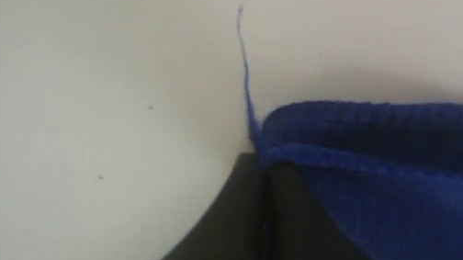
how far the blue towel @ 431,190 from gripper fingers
approx 0.049 m
